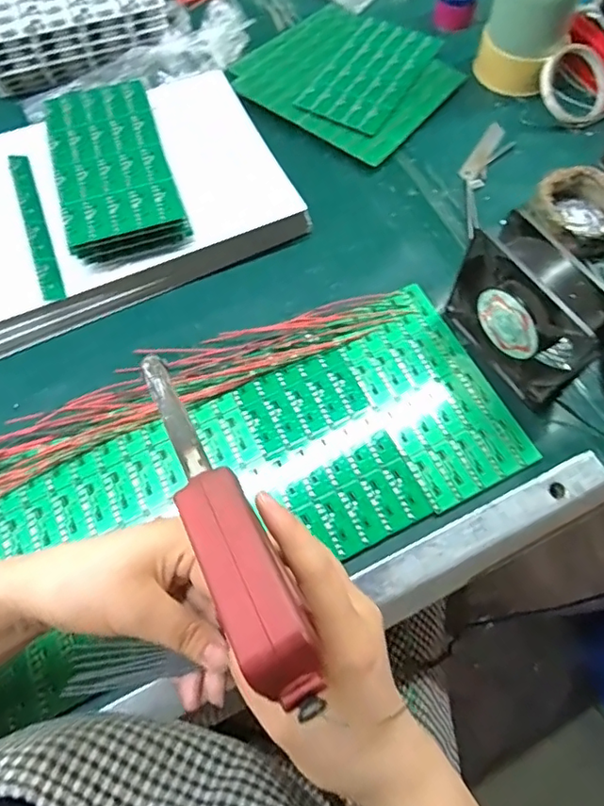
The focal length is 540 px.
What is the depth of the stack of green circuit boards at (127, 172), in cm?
51.4
